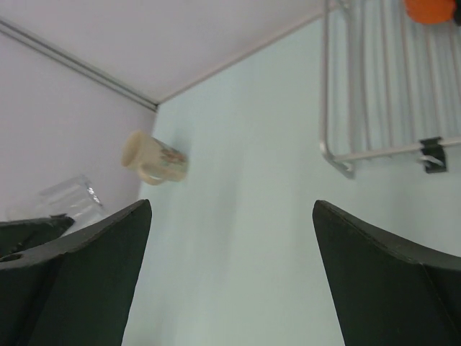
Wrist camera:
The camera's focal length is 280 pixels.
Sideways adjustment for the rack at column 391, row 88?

right 22.7 cm

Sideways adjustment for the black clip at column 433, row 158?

right 20.7 cm

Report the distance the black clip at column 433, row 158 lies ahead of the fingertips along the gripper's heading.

11.3 cm

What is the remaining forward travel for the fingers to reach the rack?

26.7 cm

